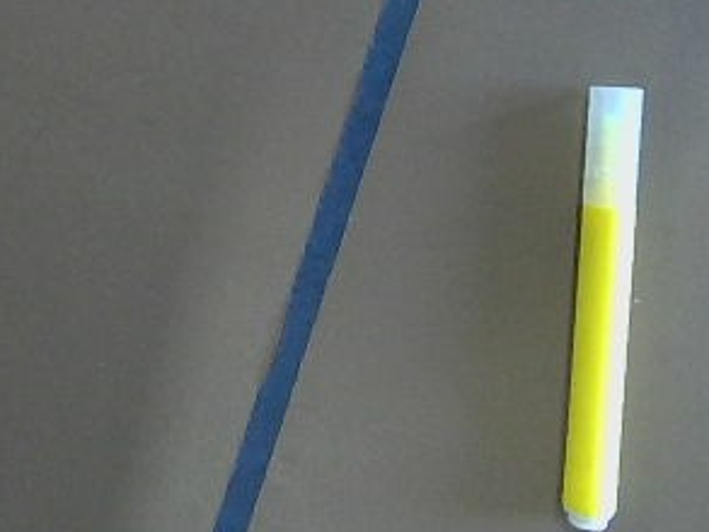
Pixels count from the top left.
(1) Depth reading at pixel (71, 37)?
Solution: 334 millimetres
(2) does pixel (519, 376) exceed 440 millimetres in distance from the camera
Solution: no
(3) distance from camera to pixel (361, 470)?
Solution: 354 millimetres
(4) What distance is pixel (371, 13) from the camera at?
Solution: 333 millimetres
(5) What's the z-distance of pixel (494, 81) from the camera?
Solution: 336 millimetres
